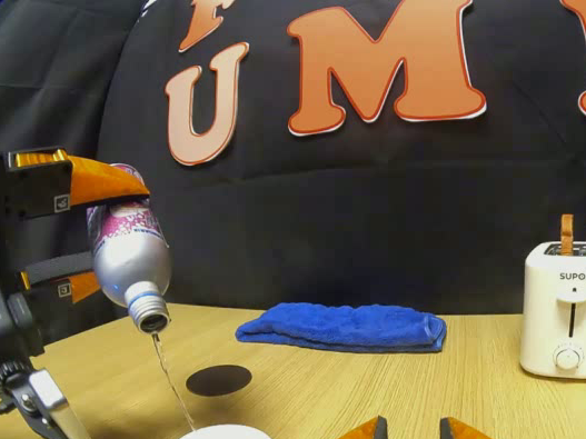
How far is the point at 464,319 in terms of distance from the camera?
55.2 centimetres

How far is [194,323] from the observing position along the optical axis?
752 millimetres

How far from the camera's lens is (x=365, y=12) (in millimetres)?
587

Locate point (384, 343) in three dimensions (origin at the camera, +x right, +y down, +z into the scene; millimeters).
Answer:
(128, 207, 480)

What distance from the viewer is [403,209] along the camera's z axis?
1.947 ft

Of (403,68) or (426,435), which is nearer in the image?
(426,435)

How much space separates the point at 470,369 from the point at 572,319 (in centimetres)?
16.1

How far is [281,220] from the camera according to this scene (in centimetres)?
72.2

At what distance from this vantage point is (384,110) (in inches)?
23.08

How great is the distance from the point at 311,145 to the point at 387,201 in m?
0.191

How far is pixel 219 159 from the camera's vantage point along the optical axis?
79.2 cm

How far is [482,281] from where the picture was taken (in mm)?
535

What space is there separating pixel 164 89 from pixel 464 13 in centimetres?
78.0

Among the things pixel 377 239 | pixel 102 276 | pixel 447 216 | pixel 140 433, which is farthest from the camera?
pixel 377 239

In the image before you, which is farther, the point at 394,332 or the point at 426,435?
the point at 394,332

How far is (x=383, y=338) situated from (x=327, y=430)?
0.718 ft

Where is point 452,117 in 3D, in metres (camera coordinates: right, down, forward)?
(0.244, -0.198, 0.520)

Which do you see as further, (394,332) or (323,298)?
(323,298)

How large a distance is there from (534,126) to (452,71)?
171 mm

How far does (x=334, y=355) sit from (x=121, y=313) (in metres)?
0.766

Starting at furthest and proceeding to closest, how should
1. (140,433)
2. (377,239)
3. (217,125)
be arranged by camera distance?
(217,125) > (377,239) > (140,433)

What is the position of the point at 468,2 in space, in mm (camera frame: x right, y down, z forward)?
(255, -453, 467)

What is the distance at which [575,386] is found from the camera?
25.3 cm
